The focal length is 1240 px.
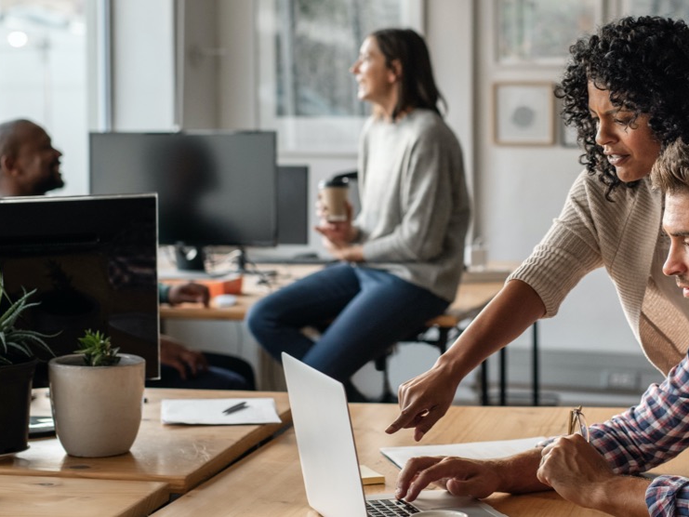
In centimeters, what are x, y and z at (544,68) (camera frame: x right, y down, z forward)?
(88, -84, 543)

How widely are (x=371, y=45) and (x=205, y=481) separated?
2.27 metres

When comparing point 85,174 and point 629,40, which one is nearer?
point 629,40

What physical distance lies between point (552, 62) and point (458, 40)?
1.41 feet

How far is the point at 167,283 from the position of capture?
4.12 m

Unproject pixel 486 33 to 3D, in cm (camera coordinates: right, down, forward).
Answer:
(63, -100, 548)

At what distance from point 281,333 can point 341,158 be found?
6.58ft

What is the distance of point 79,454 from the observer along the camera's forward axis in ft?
5.86

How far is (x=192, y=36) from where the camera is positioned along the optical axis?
546 centimetres

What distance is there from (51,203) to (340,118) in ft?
12.3

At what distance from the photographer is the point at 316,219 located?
225 inches

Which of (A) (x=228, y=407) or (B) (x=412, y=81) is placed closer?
(A) (x=228, y=407)

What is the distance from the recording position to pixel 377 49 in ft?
12.3

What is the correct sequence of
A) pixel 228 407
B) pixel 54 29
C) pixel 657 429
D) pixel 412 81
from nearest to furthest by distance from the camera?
pixel 657 429, pixel 228 407, pixel 412 81, pixel 54 29

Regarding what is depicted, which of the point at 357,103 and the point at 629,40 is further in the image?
the point at 357,103

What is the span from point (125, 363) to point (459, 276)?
2039 mm

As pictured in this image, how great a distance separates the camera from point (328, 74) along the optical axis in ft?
18.6

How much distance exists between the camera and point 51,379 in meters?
1.78

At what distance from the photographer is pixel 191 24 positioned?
5.44 meters

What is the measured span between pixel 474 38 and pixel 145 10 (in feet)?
4.67

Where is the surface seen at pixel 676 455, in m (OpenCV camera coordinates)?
(0.47, 0.28, 1.72)

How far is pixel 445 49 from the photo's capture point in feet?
18.1

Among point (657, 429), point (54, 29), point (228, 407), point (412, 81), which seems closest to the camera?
point (657, 429)
